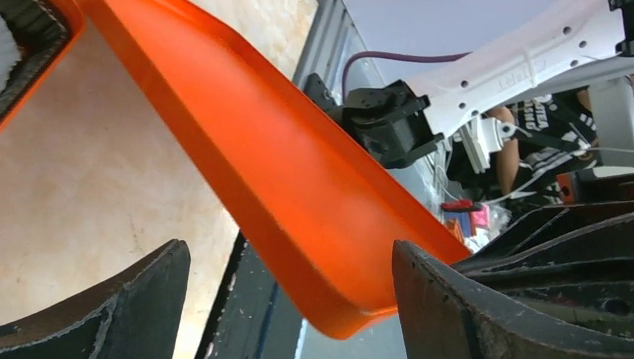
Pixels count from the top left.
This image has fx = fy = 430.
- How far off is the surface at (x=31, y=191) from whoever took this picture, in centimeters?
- ~24.9 centimetres
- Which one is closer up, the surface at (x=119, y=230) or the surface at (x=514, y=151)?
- the surface at (x=119, y=230)
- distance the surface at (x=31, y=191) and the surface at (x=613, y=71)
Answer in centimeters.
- ~85.4 centimetres
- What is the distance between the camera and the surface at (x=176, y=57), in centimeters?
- ~28.8 centimetres
